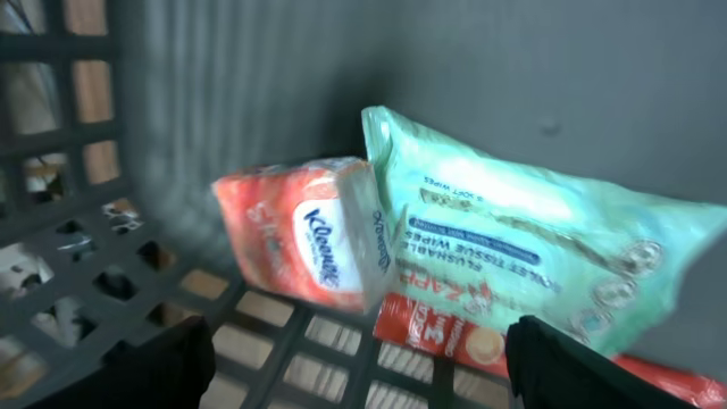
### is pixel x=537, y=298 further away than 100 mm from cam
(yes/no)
yes

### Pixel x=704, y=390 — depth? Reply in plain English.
Seen from the camera, pixel x=704, y=390 lies at a depth of 16.1 cm.

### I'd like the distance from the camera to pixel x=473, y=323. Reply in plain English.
Along the camera's viewing axis, pixel x=473, y=323 is 16.0 cm out.

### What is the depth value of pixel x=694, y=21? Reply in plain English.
In this image, the depth of pixel x=694, y=21 is roughly 11.8 cm.

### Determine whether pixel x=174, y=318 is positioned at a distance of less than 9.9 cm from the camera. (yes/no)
no

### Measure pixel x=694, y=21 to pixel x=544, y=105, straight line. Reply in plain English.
In the real scene, pixel x=694, y=21 and pixel x=544, y=105 are separated by 4.9 cm, point to point.

